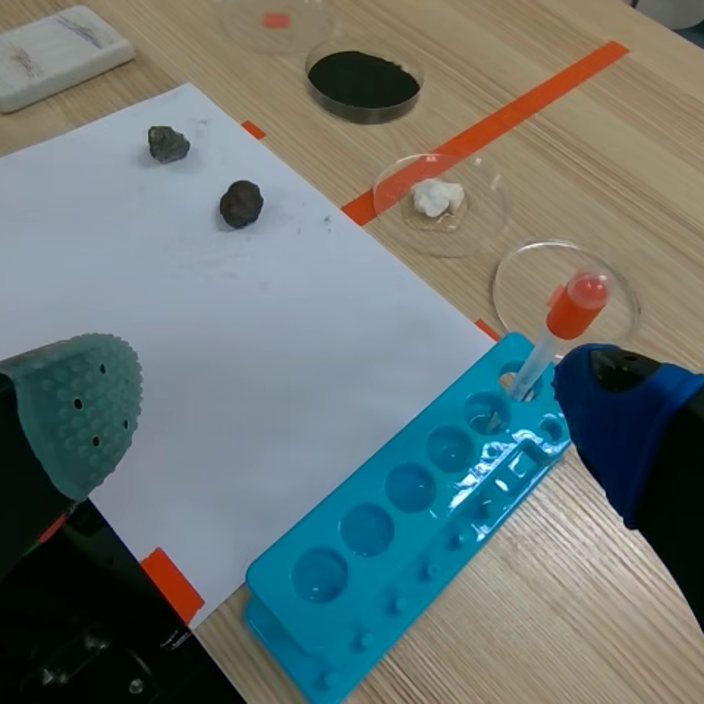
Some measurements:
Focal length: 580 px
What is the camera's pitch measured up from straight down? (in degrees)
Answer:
29
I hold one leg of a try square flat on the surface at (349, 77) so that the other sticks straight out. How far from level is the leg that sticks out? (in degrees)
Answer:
88
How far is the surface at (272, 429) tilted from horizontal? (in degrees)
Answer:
0
